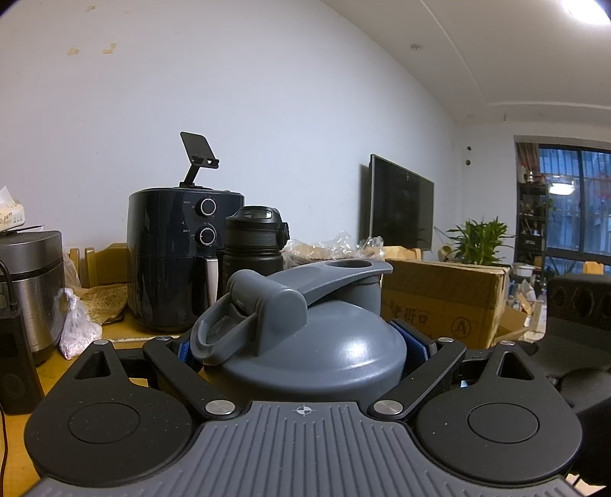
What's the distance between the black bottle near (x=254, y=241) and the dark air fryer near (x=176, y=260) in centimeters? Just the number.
26.3
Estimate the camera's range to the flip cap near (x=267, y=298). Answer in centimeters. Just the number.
8.9
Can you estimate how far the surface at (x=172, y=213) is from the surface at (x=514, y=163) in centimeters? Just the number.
336.8
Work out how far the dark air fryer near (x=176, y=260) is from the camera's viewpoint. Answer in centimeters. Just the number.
49.2
